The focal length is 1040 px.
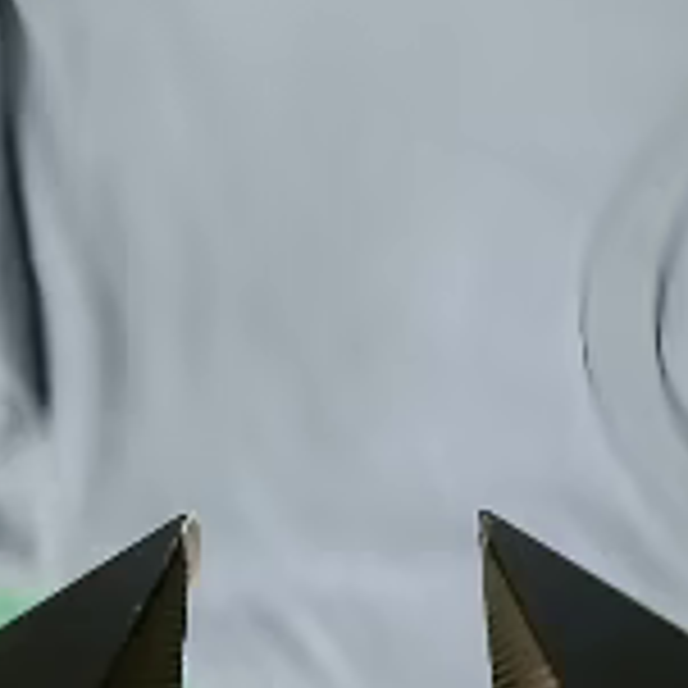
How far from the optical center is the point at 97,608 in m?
0.127

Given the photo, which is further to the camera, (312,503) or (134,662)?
(312,503)

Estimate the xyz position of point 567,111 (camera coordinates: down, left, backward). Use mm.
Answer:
(-75, -71, -345)

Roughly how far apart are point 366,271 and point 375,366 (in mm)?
34

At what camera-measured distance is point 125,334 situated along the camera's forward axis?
0.415 metres

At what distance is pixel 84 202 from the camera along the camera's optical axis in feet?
1.377

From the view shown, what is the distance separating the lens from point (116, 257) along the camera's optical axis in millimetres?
415

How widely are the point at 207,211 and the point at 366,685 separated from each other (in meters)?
0.188

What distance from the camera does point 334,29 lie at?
376 millimetres

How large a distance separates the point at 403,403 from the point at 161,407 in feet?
0.332

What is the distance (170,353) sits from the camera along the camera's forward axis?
407 mm

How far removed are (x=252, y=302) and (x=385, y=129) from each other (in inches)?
3.14

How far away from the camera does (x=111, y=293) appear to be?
417 mm

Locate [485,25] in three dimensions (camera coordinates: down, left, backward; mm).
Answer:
(-106, -46, -355)

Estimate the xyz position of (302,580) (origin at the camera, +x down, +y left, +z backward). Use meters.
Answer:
(0.090, 0.015, -0.392)

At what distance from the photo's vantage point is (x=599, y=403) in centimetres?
34.6

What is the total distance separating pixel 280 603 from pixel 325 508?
0.044 metres

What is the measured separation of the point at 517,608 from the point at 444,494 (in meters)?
0.229

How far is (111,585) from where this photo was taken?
13.4cm

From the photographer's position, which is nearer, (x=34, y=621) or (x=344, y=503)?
(x=34, y=621)
